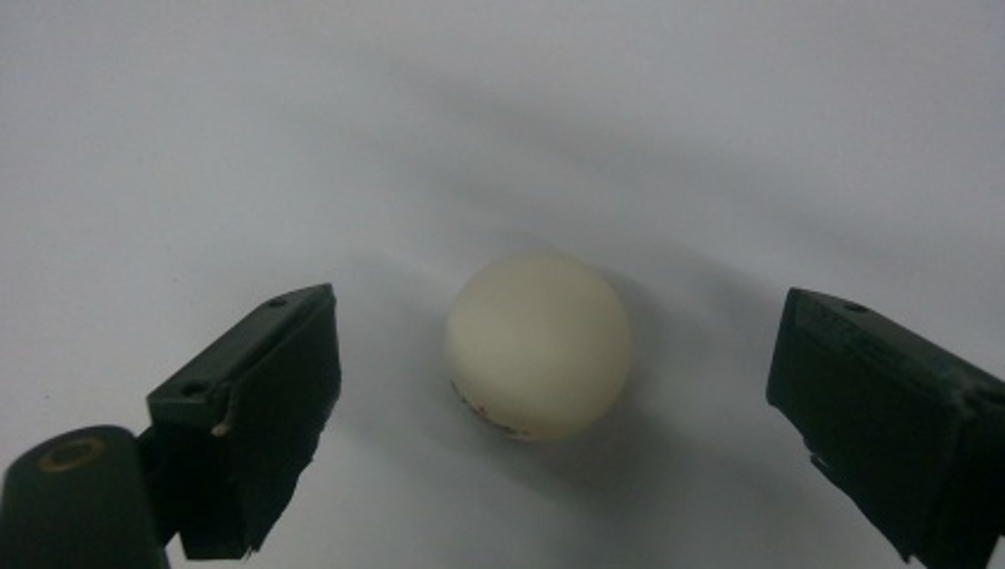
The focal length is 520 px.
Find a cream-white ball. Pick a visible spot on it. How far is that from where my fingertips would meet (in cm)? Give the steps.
Where the fingertips would meet: pixel (542, 314), depth ≈ 11.2 cm
Cream-white ball: pixel (539, 344), depth ≈ 9.6 cm
Ahead = object depth − fingertip depth = 9.6 − 11.2 = -1.6 cm
Right of the fingertips ≈ -0.2 cm
Down from the fingertips ≈ 0.5 cm
Total distance = √(ahead² + right² + down²) = √((-1.6)² + (-0.2)² + 0.5²) = 1.7 cm
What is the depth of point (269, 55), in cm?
15.8
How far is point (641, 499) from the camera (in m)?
0.12
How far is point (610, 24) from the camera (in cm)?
15.6
